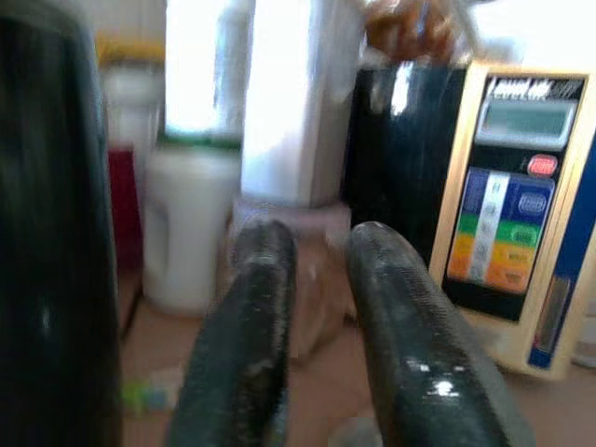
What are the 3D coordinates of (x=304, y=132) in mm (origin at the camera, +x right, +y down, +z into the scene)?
(3, -84, 342)

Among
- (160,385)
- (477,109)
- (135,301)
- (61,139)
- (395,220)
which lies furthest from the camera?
(135,301)

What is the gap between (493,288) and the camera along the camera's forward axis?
0.352m

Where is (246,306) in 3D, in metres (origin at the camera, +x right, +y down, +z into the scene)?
(-0.009, 0.014, 0.063)

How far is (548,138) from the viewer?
0.315m

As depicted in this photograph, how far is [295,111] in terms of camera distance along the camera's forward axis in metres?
0.338

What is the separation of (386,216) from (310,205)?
8.7 centimetres

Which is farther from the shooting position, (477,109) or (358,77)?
(358,77)

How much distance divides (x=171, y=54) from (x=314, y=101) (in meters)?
0.171

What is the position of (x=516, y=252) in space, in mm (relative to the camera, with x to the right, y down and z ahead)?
(196, 26, 339)

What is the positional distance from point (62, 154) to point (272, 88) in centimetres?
21.2

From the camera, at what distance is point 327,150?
0.369 metres

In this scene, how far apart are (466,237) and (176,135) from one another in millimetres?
317

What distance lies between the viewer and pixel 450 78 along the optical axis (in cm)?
34.5

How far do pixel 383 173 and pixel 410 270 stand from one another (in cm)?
33.1

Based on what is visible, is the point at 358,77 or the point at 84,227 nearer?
the point at 84,227

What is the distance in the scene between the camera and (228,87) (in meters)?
0.388

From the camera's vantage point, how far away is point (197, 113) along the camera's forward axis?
0.399 meters

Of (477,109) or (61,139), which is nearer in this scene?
(61,139)

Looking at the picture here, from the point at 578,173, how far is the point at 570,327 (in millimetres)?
137

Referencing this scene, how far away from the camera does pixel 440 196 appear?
1.189ft

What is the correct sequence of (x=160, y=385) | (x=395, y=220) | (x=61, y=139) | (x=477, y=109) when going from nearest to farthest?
1. (x=61, y=139)
2. (x=160, y=385)
3. (x=477, y=109)
4. (x=395, y=220)

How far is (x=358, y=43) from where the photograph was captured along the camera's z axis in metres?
0.362
